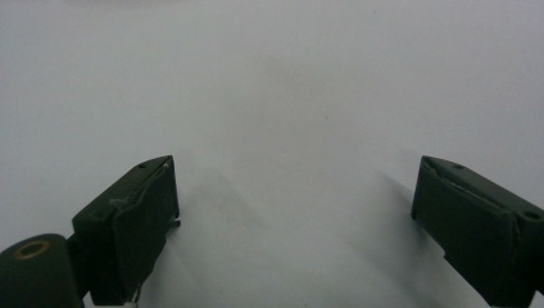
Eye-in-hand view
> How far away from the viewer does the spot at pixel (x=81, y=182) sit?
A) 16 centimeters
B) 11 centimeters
B
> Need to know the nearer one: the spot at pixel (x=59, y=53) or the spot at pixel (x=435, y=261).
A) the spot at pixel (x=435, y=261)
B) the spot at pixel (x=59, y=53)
A
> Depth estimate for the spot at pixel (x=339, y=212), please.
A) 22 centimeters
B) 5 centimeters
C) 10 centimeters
C
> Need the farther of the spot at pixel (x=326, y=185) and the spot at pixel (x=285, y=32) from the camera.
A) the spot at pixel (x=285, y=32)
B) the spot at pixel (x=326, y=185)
A
